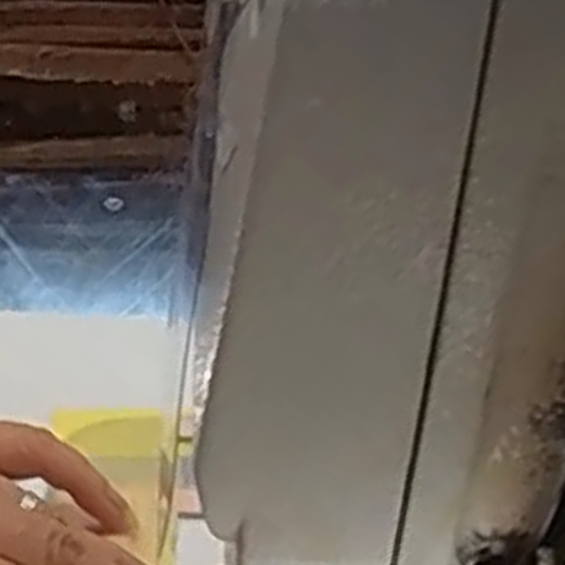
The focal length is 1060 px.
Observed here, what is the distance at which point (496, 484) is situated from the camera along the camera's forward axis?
0.134 metres

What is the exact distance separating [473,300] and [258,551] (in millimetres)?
46

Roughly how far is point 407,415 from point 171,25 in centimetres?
46.0

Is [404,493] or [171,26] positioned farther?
[171,26]

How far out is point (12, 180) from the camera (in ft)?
1.639

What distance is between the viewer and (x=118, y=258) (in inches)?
18.10

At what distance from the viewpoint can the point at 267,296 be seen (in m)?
0.113

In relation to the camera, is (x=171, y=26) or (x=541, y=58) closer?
(x=541, y=58)

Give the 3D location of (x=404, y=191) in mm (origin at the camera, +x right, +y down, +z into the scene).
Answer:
(12, -9, 107)

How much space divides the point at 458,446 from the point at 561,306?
0.073ft

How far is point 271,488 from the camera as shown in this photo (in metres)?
0.132

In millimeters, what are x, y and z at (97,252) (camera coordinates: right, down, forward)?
(-81, -13, 461)

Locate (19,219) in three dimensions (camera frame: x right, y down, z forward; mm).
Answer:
(-120, -29, 476)

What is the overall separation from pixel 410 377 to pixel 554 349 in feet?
0.053

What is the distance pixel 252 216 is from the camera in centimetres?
11.0

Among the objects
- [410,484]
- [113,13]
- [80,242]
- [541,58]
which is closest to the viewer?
[541,58]

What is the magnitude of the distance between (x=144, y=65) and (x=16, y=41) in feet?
0.225

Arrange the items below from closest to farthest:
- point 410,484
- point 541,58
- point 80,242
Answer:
1. point 541,58
2. point 410,484
3. point 80,242

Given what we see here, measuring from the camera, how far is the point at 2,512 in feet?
0.986

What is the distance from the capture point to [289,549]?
0.139 m

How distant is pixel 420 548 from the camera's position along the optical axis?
5.48 inches

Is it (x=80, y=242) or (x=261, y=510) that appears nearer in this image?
(x=261, y=510)

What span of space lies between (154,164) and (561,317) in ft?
1.607
